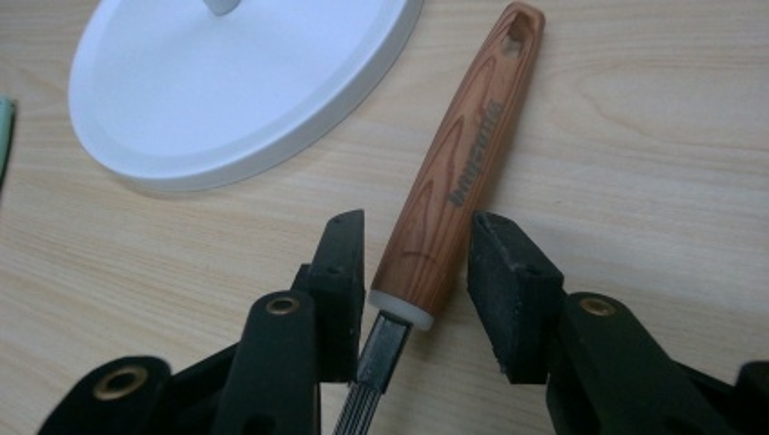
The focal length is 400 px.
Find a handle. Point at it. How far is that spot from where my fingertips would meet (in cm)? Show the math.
Where the fingertips would meet: pixel (415, 240), depth ≈ 11.2 cm
Handle: pixel (428, 240), depth ≈ 11.3 cm
Forward = object depth − fingertip depth = 11.3 − 11.2 = 0.1 cm
Right of the fingertips ≈ 0.4 cm
Down from the fingertips ≈ 0.0 cm
Distance = √(forward² + right² + down²) = √(0.1² + 0.4² + 0.0²) = 0.4 cm
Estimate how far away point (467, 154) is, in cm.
12.1
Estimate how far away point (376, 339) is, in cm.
9.4
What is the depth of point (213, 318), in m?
0.154
